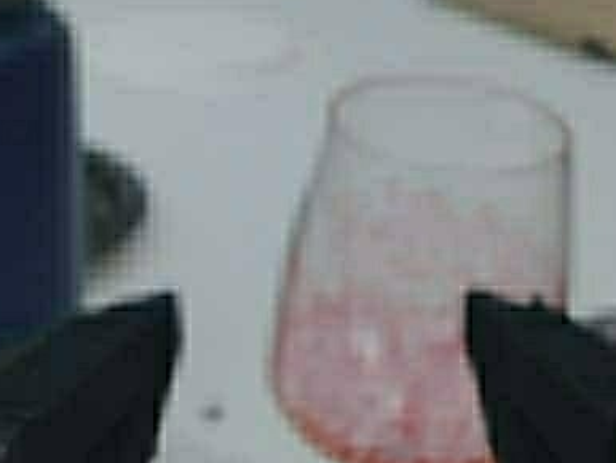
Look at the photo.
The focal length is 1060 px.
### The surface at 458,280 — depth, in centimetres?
~24.4 centimetres

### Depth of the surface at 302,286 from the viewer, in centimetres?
~25.7 centimetres

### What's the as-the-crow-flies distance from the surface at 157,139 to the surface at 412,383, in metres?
~0.541 metres

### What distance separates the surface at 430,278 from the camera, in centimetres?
~24.5 centimetres

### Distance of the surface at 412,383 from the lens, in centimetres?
~24.8 centimetres

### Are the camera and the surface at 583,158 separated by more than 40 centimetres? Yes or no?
yes

